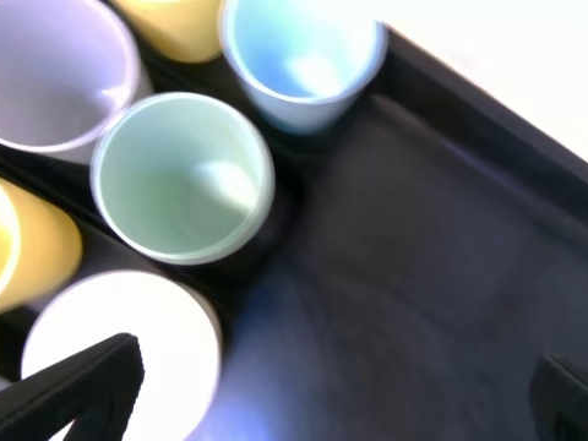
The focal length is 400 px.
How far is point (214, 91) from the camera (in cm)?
25.9
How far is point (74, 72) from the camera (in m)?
0.21
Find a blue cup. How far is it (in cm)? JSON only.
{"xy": [303, 44], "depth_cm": 21.6}
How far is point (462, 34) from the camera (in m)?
0.23
